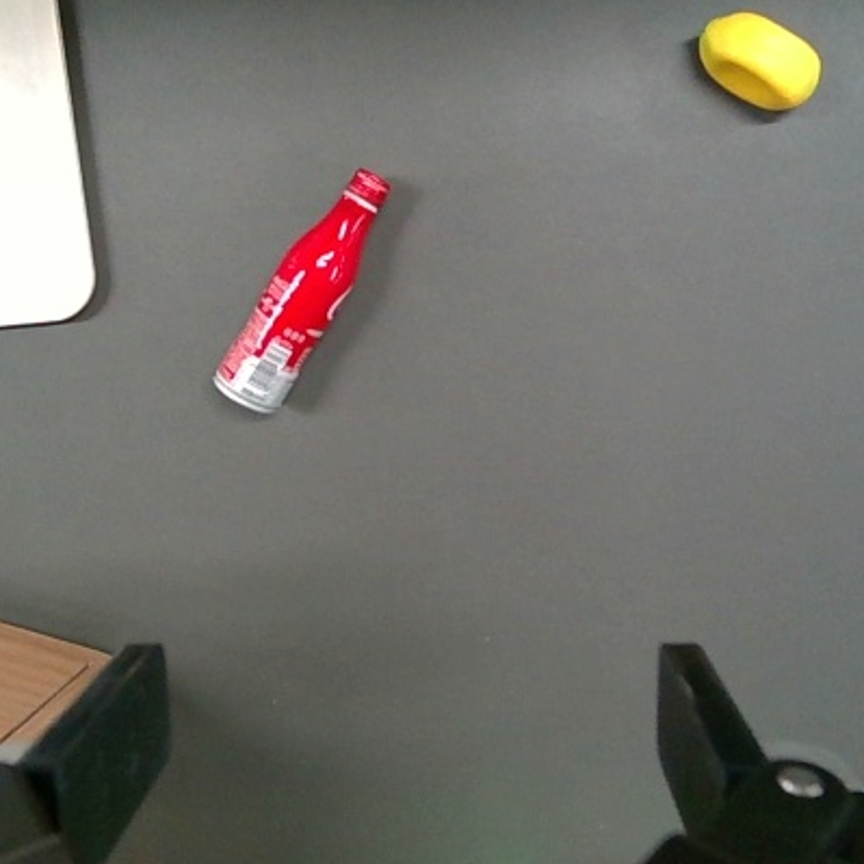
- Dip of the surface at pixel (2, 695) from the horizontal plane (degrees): 90
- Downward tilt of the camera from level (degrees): 79
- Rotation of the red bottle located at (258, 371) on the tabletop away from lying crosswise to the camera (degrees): 58
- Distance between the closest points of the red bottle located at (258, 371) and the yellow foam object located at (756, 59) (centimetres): 23.2
